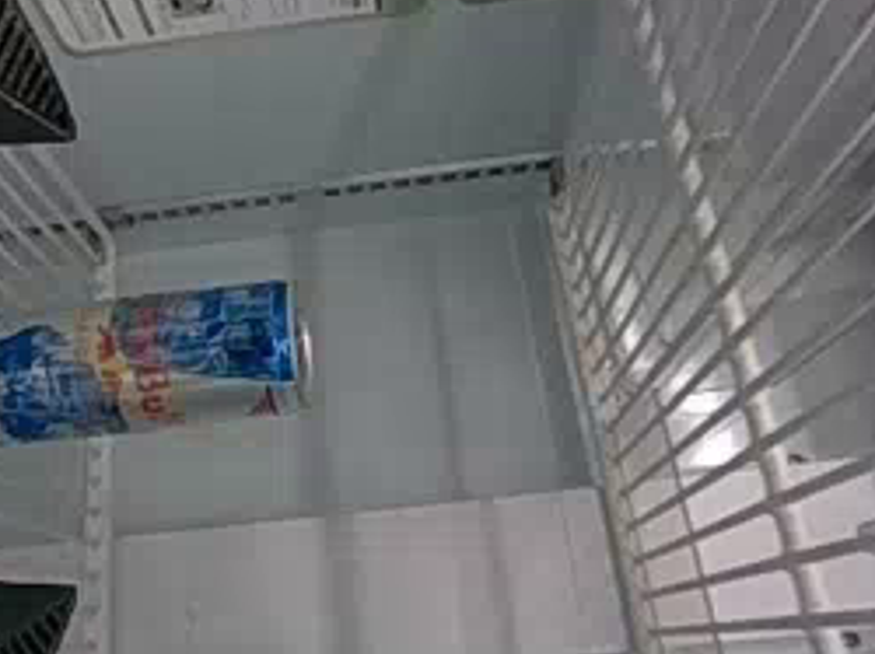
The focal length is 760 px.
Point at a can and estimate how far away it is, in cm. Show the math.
Pixel: (134, 365)
Edges: (123, 298), (139, 430)
Span in pixels = √((139 − 123)² + (430 − 298)²) = 133 px
True span ≈ 5.1 cm
Depth = focal length × true span ÷ span in pixels = 760 × 5.1 ÷ 133 = 29.1 cm
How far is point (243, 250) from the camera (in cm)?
48.8
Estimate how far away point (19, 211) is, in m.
0.378
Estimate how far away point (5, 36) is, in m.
0.150
